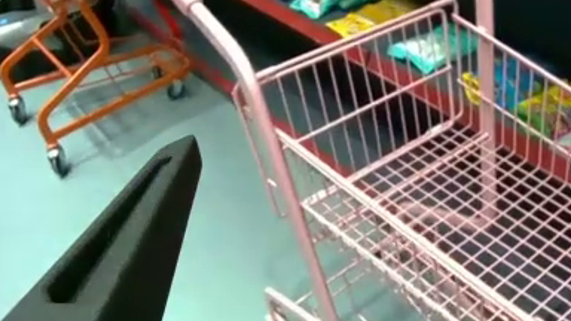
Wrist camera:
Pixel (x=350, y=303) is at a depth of 1.1 m.
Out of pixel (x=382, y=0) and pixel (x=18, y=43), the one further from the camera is pixel (x=18, y=43).
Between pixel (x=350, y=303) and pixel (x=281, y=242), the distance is 0.3 m.
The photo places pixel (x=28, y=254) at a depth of 1.5 m.
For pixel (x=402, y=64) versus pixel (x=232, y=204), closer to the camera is pixel (x=402, y=64).
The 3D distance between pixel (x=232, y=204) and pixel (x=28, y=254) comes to 0.6 m.
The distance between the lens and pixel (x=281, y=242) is 1.3 m.
